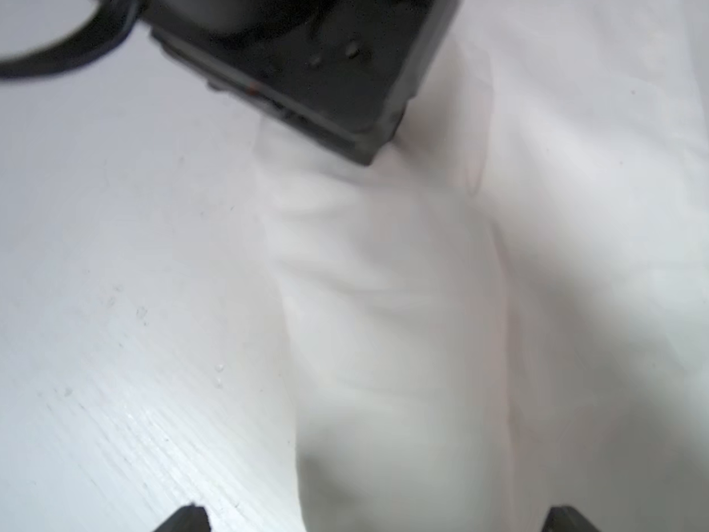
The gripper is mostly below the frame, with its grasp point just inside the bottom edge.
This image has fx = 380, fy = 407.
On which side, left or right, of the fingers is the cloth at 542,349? For the cloth at 542,349, it's right.
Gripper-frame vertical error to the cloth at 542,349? Move 22 mm down.
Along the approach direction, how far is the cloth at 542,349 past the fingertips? 111 mm ahead.
